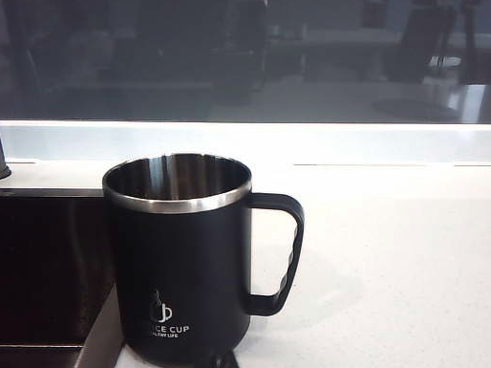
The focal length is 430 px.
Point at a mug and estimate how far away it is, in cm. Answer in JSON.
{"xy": [180, 257], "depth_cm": 22.4}
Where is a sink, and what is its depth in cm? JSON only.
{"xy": [16, 267], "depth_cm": 47.3}
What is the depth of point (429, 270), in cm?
36.9
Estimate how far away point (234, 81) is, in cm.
59.3
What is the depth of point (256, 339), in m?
0.28
